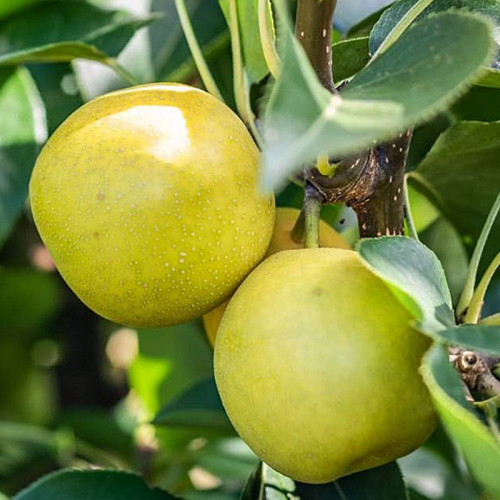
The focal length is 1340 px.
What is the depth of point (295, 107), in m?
0.360
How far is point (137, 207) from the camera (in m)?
0.428
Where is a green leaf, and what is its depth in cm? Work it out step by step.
Position in the image: (370, 93)
Opposite edges: (265, 142), (490, 37)
Apparent size = √((490 − 265)² + (142 − 37)²) = 248 px
Physical size ≈ 6.8 cm
Distance from the camera = focal length × physical size ÷ apparent size = 1340 × 6.8 ÷ 248 = 36.7 cm
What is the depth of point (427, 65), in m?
0.393
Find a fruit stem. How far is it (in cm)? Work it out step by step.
Position in the image: (312, 216)
Opposite edges: (311, 247), (312, 184)
Apparent size = √((312 − 311)² + (247 − 184)²) = 63 px
Physical size ≈ 2.2 cm
Distance from the camera = focal length × physical size ÷ apparent size = 1340 × 2.2 ÷ 63 = 46.8 cm
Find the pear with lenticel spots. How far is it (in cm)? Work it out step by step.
Position in the image: (152, 204)
Opposite edges: (120, 91), (185, 320)
Apparent size = √((185 − 120)² + (320 − 91)²) = 238 px
Physical size ≈ 7.8 cm
Distance from the camera = focal length × physical size ÷ apparent size = 1340 × 7.8 ÷ 238 = 43.9 cm
